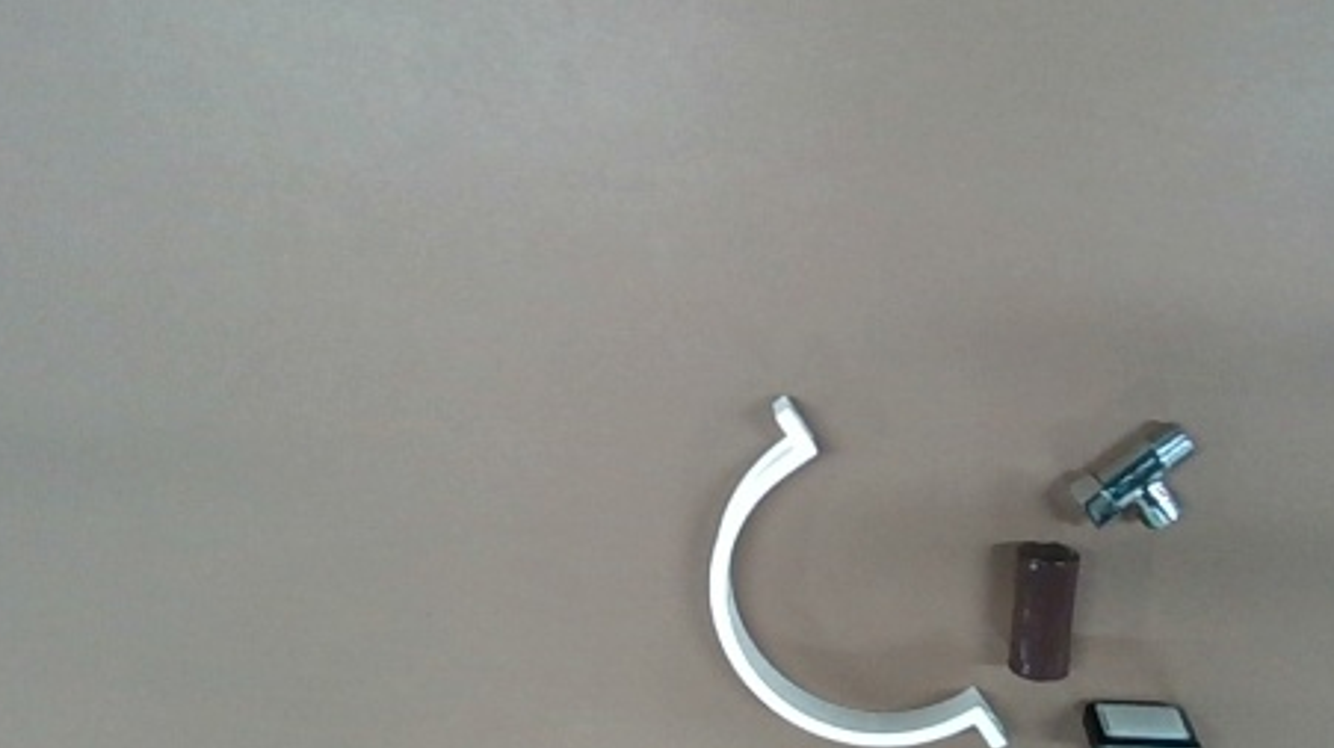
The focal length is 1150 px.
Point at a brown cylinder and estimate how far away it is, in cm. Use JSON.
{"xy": [1045, 607], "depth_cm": 53.9}
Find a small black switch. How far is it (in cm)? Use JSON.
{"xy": [1143, 737], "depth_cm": 54.8}
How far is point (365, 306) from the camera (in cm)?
53.4
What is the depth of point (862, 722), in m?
0.566
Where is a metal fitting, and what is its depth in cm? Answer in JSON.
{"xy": [1137, 477], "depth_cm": 52.7}
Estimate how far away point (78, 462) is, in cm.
55.3
